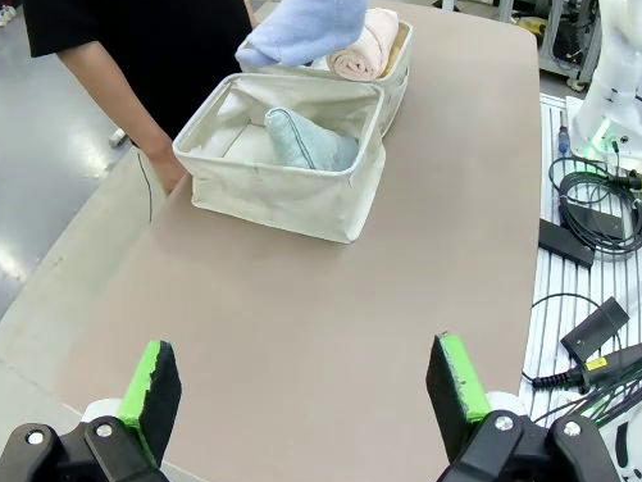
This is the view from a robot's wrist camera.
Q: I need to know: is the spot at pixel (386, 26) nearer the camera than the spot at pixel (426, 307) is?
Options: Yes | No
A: No
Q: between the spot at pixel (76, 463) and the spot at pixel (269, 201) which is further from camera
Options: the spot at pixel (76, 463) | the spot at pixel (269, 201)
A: the spot at pixel (269, 201)
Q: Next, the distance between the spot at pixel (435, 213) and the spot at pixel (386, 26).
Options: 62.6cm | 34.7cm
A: 34.7cm
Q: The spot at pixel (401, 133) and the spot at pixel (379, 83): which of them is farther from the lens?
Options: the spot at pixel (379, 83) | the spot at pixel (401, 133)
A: the spot at pixel (401, 133)
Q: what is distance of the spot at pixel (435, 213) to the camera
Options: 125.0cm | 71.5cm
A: 71.5cm
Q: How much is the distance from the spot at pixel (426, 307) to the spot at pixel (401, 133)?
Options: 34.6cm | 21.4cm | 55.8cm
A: 34.6cm
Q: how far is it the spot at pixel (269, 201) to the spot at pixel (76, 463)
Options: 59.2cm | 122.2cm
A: 59.2cm
